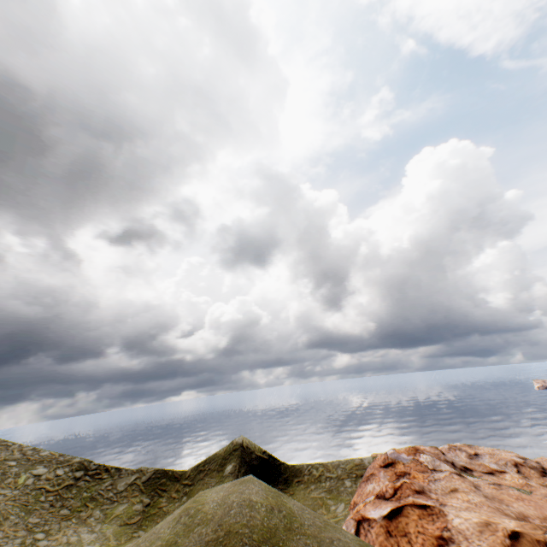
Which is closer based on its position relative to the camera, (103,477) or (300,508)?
(300,508)

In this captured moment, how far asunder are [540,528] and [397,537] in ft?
22.5

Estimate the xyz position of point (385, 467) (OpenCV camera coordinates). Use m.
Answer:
(9.82, 16.98, 23.89)

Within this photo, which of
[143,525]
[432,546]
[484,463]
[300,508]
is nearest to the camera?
[300,508]

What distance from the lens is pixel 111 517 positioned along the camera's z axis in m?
22.9

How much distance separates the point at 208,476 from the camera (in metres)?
25.6

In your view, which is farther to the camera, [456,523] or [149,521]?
[149,521]

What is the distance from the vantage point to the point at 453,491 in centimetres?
1839

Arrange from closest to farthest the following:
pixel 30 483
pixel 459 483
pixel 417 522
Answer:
1. pixel 417 522
2. pixel 459 483
3. pixel 30 483

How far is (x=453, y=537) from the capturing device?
13.3 metres

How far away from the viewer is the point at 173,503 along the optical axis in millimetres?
24391

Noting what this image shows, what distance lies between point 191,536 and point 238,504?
1471 millimetres

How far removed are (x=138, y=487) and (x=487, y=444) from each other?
88.8 metres

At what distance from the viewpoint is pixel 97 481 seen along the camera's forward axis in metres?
26.2

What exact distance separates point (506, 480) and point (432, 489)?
61.5 ft

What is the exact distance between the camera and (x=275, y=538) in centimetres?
768

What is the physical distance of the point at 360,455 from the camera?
2975 inches

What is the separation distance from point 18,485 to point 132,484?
9183 millimetres

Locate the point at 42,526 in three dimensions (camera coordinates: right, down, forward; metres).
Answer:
(-17.51, 19.20, 20.72)

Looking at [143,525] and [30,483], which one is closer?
[143,525]

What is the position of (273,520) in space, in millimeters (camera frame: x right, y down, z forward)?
(13, 7534, 8328)

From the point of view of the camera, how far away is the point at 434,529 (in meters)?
14.0

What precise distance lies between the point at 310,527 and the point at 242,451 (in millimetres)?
21215
